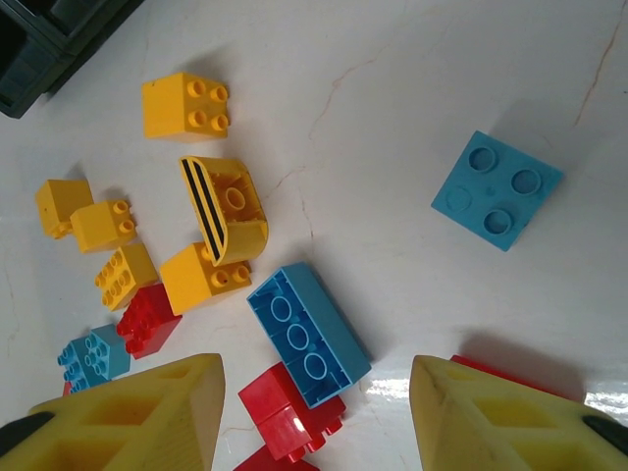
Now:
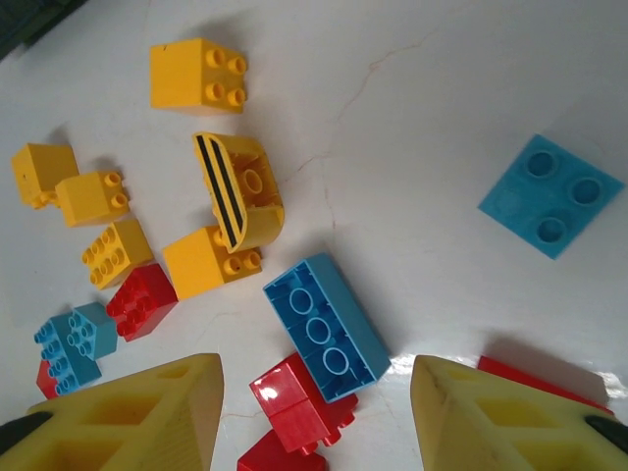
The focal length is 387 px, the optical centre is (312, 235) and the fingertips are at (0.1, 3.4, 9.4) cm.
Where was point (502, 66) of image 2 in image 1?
[445, 71]
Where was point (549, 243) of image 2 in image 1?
[498, 235]
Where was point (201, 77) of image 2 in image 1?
[184, 106]
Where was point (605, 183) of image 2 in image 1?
[543, 172]
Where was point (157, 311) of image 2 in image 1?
[161, 328]
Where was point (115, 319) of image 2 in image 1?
[124, 338]
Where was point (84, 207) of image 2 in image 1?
[95, 234]
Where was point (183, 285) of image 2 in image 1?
[177, 300]
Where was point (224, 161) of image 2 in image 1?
[205, 181]
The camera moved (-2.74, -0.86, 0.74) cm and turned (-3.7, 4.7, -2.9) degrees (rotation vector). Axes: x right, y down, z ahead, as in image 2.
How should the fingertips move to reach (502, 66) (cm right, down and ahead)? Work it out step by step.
Same point in image 1: (445, 71)
Lens distortion: small
With the camera's turn undone = (445, 71) rotated by (3.7, -4.7, 2.9) degrees = (422, 52)
Disparity in x = 422 - 502 = -80 px
Pixels from centre = 422 - 312 = 110 px
Depth = (focal length × move right - pixels from centre × move ahead) / disparity = (387 × (-2.74) - 110 × 0.74) / (-80) = (-1060.38 - 81.4) / (-80) = -1141.78 / (-80) = 14.3 cm
Right of the camera ≈ 7.2 cm
Down from the camera ≈ -6.3 cm
From the fingertips = (right, down, depth) - fingertips = (7.2, -6.3, 14.3) - (0.1, 3.4, 9.4) = (7.1, -9.7, 4.9) cm
Between the fingers? no
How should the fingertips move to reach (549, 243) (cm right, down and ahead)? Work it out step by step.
Same point in image 1: (498, 235)
Lens distortion: small
With the camera's turn undone = (498, 235) rotated by (3.7, -4.7, 2.9) degrees = (461, 219)
Disparity in x = 461 - 549 = -88 px
Pixels from centre = 461 - 312 = 149 px
Depth = (focal length × move right - pixels from centre × move ahead) / disparity = (387 × (-2.74) - 149 × 0.74) / (-88) = (-1060.38 - 110.26) / (-88) = -1170.64 / (-88) = 13.3 cm
Right of the camera = (x - centre x) × depth / focal length = (549 - 312) × 13.3 / 387 = 8.1 cm
Down from the camera = (y - centre y) × depth / focal length = (243 - 235) × 13.3 / 387 = 0.3 cm
From the fingertips = (right, down, depth) - fingertips = (8.1, 0.3, 13.3) - (0.1, 3.4, 9.4) = (8.0, -3.1, 3.9) cm
Between the fingers? no
